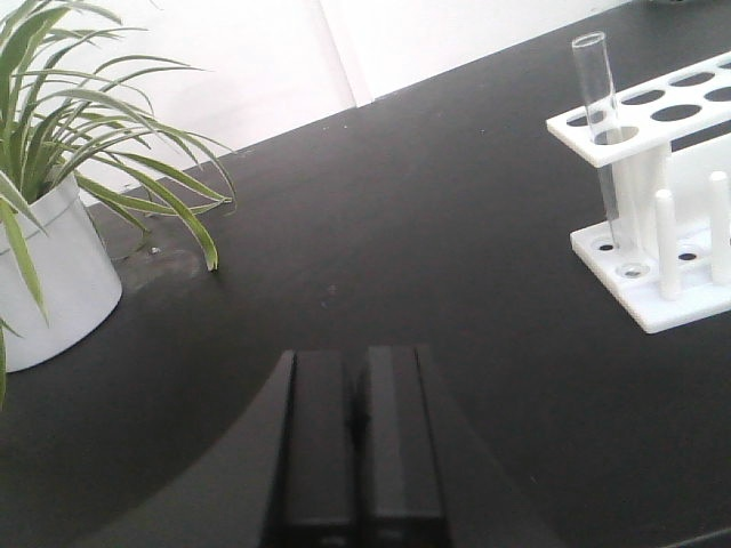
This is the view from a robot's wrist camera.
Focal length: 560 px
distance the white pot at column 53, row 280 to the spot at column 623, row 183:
448 mm
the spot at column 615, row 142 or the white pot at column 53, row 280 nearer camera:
The spot at column 615, row 142
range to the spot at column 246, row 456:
81 mm
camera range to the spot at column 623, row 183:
314 mm
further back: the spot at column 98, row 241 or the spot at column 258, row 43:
The spot at column 258, row 43
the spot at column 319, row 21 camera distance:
804 mm
